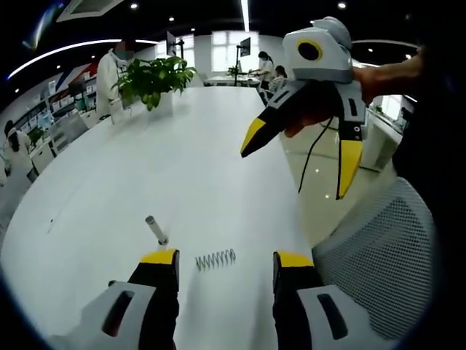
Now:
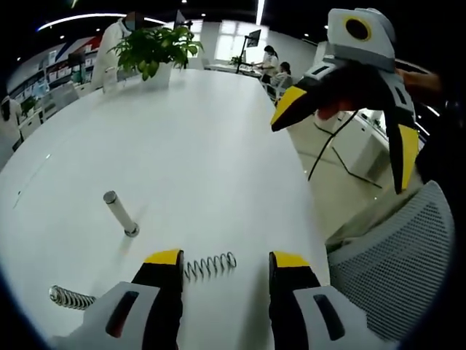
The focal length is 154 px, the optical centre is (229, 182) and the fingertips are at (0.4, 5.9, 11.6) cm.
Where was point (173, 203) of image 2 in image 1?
[191, 218]
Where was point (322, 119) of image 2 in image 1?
[289, 137]
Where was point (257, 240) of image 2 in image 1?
[258, 240]
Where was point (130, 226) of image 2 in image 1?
[162, 237]
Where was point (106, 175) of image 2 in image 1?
[131, 199]
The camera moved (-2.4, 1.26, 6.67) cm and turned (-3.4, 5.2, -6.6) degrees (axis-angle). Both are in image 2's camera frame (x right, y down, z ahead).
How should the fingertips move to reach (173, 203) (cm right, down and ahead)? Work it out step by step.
Same point in image 1: (191, 218)
Lens distortion: small
Without the rotation = (191, 218) rotated by (3.4, -5.2, 6.6) degrees = (173, 204)
Parallax in y = 204 - 203 = 1 px, too small to triangulate
Depth by eye ≈ 16.6 cm
Right of the camera ≈ -6.3 cm
Down from the camera ≈ 2.4 cm
From the fingertips = (right, down, depth) - fingertips = (-6.3, 2.4, 16.6) - (0.4, 5.9, 11.6) = (-6.7, -3.5, 5.0) cm
If I closed now, would that point be between the fingertips? no
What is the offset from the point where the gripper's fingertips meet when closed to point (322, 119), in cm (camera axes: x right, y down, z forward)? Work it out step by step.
Same point in image 1: (289, 137)
Lens distortion: too large to triangulate
Depth by eye ≈ 14.0 cm
Right of the camera ≈ 10.5 cm
Down from the camera ≈ -7.0 cm
From the fingertips = (right, down, depth) - fingertips = (10.5, -7.0, 14.0) - (0.4, 5.9, 11.6) = (10.1, -12.9, 2.4) cm
If I closed now, would that point be between the fingertips? no
